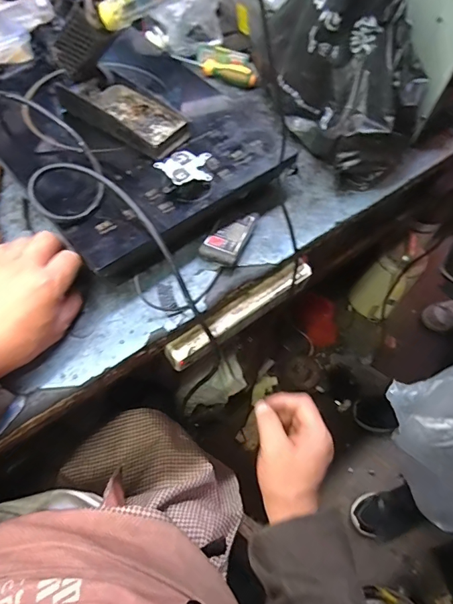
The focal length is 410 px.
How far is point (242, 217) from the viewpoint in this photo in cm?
51.3

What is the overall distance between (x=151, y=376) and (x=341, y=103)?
73.3cm

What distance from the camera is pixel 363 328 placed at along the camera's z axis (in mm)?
1356

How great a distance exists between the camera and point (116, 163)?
0.482 metres

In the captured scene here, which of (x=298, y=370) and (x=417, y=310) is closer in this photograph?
(x=298, y=370)

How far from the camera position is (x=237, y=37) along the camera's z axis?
74.9 centimetres

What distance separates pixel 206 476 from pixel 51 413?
0.921 ft

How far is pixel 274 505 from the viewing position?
16.05 inches

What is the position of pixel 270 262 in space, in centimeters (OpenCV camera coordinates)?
(5.4, -4.9, 50.1)

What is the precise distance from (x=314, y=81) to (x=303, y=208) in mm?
175

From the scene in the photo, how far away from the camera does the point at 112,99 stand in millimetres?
528

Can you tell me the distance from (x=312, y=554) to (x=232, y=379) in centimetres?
59.9

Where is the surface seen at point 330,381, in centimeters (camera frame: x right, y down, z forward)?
(32.7, 24.9, 127.1)

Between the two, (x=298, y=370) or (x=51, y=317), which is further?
(x=298, y=370)

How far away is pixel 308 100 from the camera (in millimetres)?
577

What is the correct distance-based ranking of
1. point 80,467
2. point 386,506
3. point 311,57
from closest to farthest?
point 311,57, point 80,467, point 386,506

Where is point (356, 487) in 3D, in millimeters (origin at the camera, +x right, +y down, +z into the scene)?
(363, 516, 1129)

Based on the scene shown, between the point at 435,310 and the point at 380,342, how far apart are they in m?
0.261

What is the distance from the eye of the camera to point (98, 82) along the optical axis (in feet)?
1.700

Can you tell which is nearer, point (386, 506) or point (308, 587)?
point (308, 587)

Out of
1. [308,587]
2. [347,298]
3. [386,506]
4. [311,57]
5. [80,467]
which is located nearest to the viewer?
[308,587]

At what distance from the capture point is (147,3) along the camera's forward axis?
38.7 centimetres

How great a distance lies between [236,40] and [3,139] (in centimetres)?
54.7
